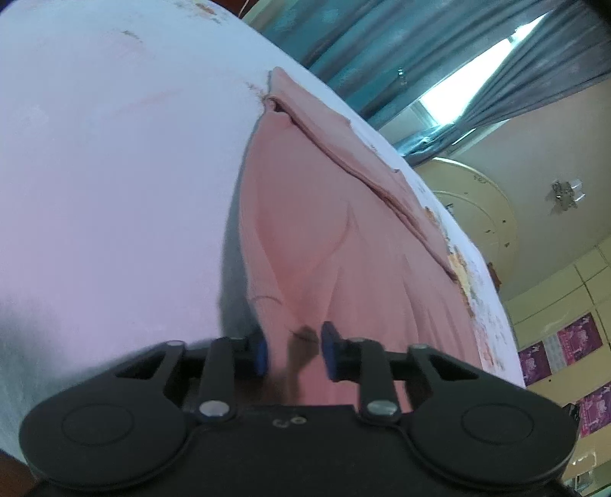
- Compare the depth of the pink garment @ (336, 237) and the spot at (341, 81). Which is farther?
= spot at (341, 81)
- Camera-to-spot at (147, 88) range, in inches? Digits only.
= 6.7
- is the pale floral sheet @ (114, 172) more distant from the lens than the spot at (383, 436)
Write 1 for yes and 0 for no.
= 1
